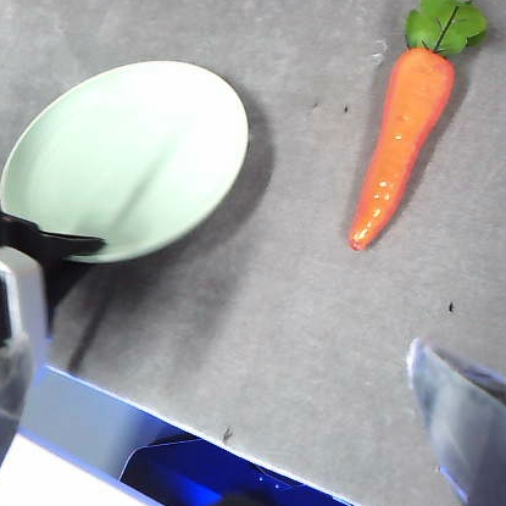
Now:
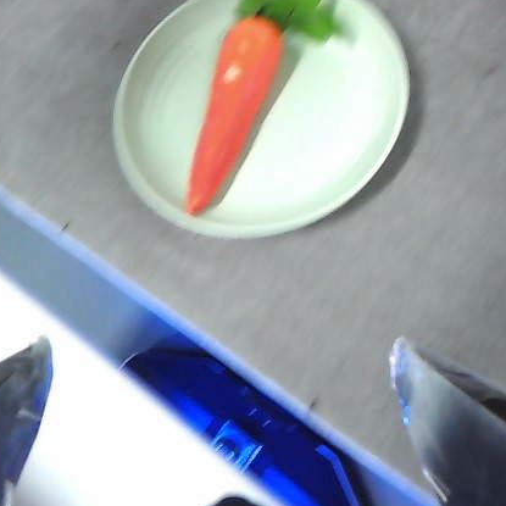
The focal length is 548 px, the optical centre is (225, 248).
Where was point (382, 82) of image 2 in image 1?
[229, 134]
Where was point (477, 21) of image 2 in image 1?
[297, 65]
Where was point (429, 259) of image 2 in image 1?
[300, 271]
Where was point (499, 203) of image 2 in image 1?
[345, 208]
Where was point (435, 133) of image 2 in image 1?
[284, 164]
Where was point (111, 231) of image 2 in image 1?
hidden
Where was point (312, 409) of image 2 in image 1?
[230, 432]
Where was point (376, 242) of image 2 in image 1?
[254, 268]
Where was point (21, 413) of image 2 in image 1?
on the gripper
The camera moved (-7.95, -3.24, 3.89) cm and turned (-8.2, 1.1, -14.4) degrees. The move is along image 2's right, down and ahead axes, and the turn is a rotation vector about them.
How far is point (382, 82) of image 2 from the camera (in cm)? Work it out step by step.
In image 1: (229, 134)
Lens distortion: small
Without the rotation = (229, 134) rotated by (8.2, -1.1, 14.4) degrees = (258, 53)
Disparity in x = 258 - 382 = -124 px
Pixels from centre = 258 - 225 = 33 px
Depth = (focal length * move right - pixels from centre * move ahead) / disparity = (548 * (-7.95) - 33 * 3.89) / (-124) = (-4356.6 - 128.37) / (-124) = -4484.97 / (-124) = 36.2 cm
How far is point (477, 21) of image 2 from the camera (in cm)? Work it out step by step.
In image 1: (297, 65)
Lens distortion: small
Without the rotation = (297, 65) rotated by (8.2, -1.1, 14.4) degrees = (346, -1)
Disparity in x = 346 - 477 = -131 px
Pixels from centre = 346 - 225 = 121 px
Depth = (focal length * move right - pixels from centre * move ahead) / disparity = (548 * (-7.95) - 121 * 3.89) / (-131) = (-4356.6 - 470.69) / (-131) = -4827.29 / (-131) = 36.8 cm
